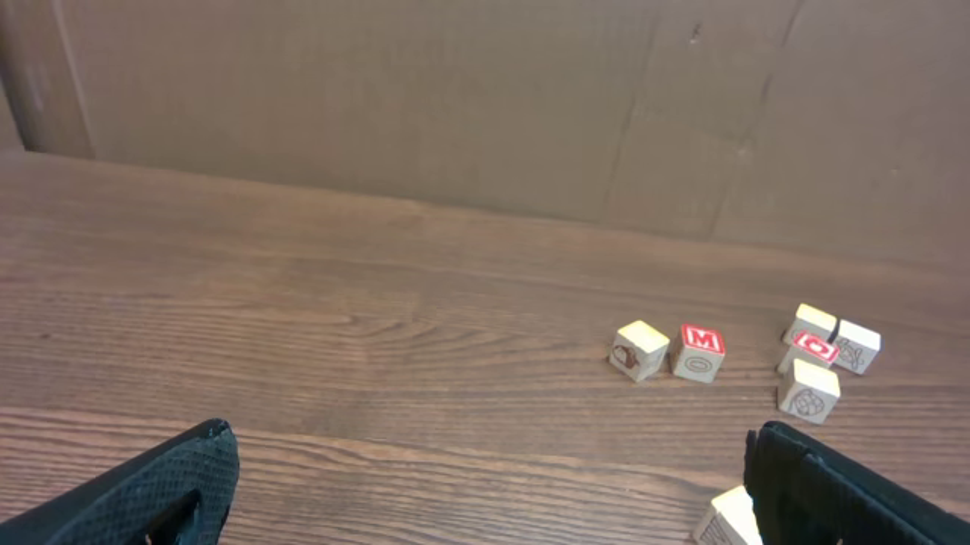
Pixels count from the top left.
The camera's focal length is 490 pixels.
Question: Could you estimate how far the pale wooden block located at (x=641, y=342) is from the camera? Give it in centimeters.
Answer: Somewhere near 36.7 centimeters.

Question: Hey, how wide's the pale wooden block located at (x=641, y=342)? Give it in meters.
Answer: Around 0.041 meters across.

